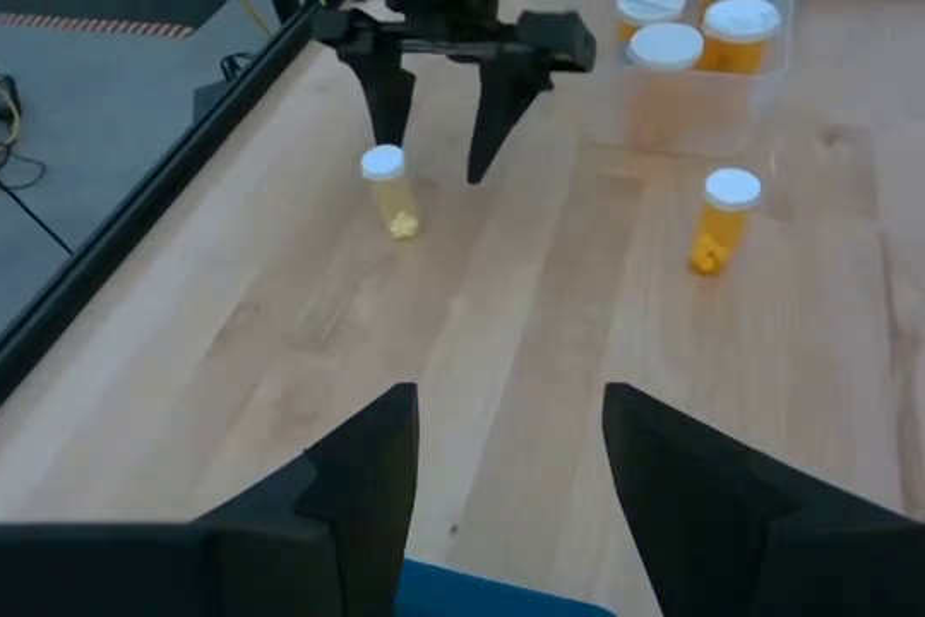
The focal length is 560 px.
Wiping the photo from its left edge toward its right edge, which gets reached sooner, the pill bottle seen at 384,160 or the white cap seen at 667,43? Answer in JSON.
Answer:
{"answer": "the pill bottle"}
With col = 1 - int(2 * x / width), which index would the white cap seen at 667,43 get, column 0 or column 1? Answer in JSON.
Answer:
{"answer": "column 0"}
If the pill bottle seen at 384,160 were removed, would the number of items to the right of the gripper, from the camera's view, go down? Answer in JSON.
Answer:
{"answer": "no"}
